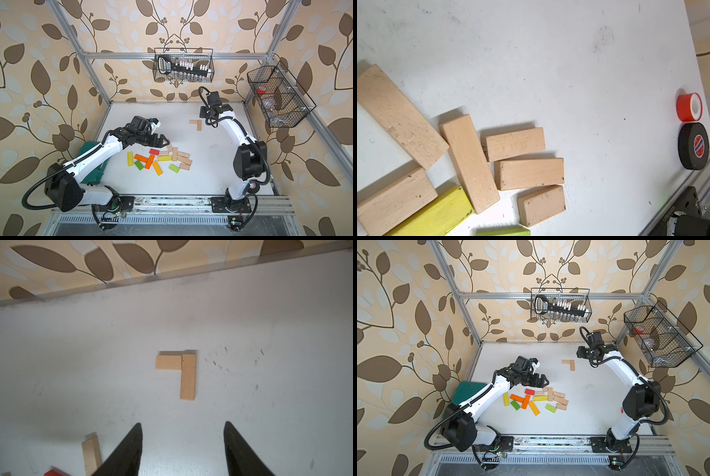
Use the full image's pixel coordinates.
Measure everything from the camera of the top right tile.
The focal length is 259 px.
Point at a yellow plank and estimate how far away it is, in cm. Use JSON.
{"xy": [422, 228], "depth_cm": 22.6}
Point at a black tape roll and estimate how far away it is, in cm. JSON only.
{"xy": [693, 146], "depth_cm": 48.7}
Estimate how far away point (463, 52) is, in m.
0.265
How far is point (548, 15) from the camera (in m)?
0.327
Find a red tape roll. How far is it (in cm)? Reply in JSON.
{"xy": [688, 106], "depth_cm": 48.1}
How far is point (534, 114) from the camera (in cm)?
30.9
